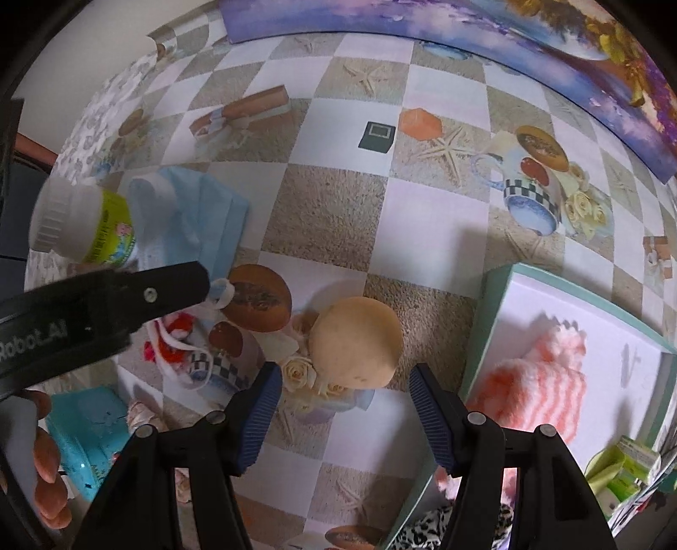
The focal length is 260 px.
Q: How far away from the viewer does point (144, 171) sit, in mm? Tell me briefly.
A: 171mm from the camera.
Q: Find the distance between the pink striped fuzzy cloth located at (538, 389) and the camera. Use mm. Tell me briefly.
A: 88mm.
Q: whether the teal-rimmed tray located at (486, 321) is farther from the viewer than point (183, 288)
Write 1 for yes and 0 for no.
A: 1
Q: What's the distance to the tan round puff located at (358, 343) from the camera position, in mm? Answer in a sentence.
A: The camera is 129mm from the tan round puff located at (358, 343).
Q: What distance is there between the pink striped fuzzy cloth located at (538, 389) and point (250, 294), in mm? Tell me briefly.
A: 165mm or so.
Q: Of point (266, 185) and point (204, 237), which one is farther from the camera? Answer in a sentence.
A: It's point (266, 185).
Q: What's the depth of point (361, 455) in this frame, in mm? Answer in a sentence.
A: Its depth is about 142mm.
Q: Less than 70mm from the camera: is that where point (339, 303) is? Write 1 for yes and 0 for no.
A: 0
